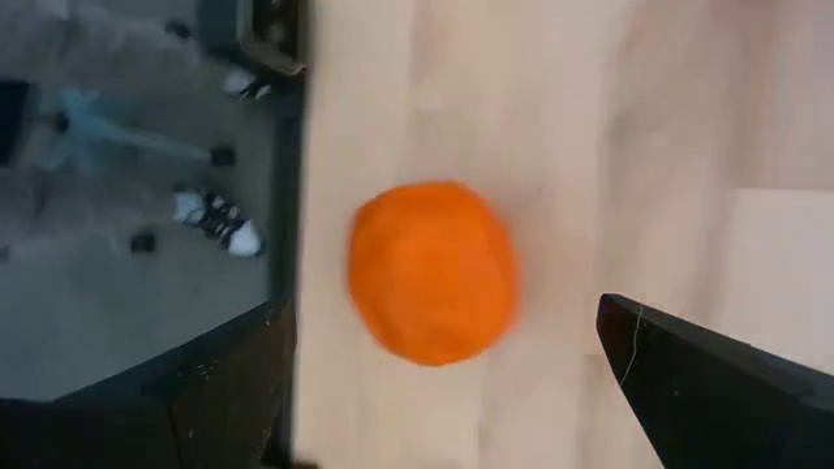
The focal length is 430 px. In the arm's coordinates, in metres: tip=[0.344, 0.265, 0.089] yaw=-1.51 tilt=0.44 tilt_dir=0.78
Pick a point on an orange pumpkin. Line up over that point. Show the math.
Orange pumpkin: at (433, 272)
Going straight down, the gripper lands at: (478, 288)
Error right in the image ≈ -0.015 m
Error up in the image ≈ 0.006 m
Image right, in the arm's axes = (cos(yaw), sin(yaw)) = (cos(-1.51), sin(-1.51)) = (0.061, -0.998)
Image up, in the arm's axes = (-sin(yaw), cos(yaw)) = (0.998, 0.061)
Move = error right × image right + error up × image up = -0.015 × (0.061, -0.998) + 0.006 × (0.998, 0.061) = (0.005, 0.015) m
New position = tip + move = (0.344, 0.265) + (0.005, 0.015) = (0.349, 0.280) m
Distance to move = √(0.005² + 0.015²) = 0.016 m
Lined up already (within 0.02 m)? 0.016 < 0.02, so yes
